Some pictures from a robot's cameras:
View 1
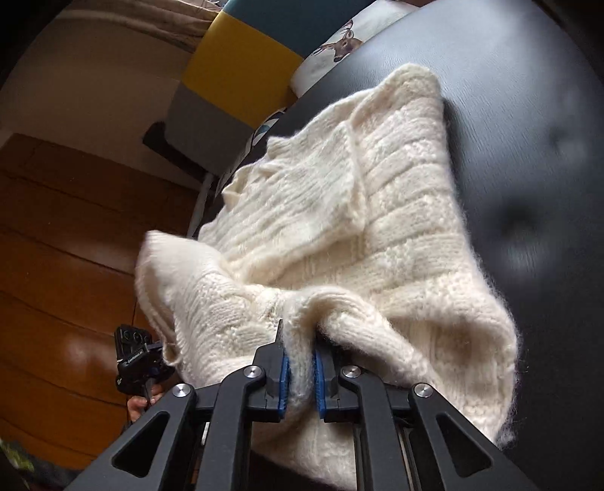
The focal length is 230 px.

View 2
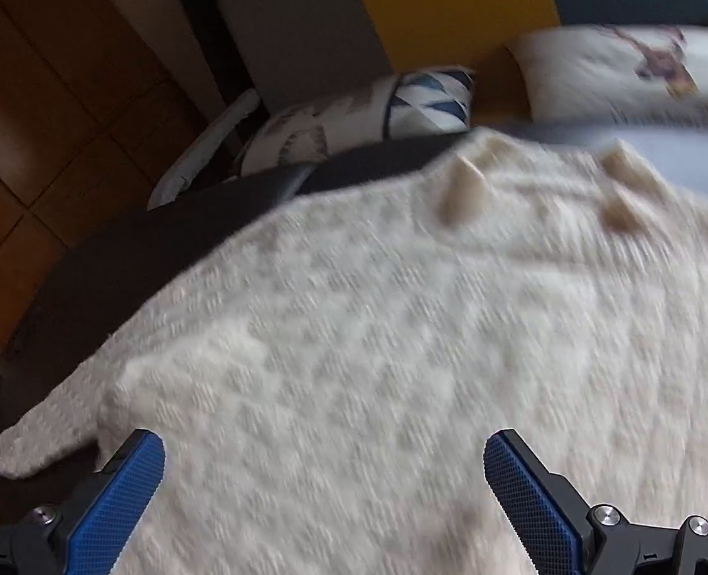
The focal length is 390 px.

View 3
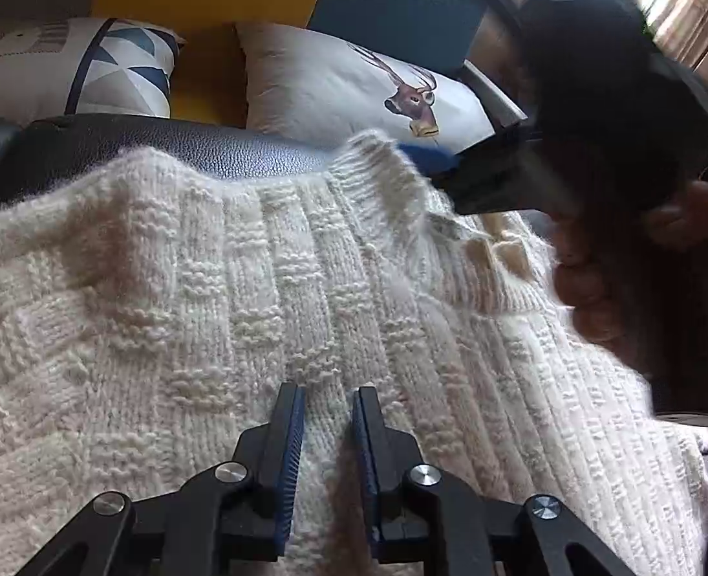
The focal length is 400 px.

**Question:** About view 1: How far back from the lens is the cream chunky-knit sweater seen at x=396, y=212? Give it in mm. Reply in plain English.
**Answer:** 124 millimetres.

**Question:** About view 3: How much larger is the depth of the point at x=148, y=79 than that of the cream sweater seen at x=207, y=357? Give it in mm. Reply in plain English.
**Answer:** By about 286 millimetres.

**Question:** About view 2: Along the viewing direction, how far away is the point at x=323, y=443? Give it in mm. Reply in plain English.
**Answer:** Approximately 161 millimetres.

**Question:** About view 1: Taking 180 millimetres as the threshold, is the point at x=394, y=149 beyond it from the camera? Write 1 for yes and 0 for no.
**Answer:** 0

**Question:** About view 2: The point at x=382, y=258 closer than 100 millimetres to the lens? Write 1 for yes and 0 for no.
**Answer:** 0

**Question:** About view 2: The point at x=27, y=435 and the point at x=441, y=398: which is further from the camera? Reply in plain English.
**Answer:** The point at x=27, y=435 sits farther back.

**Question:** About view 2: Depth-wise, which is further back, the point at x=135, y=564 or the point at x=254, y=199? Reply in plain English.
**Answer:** The point at x=254, y=199 is deeper.

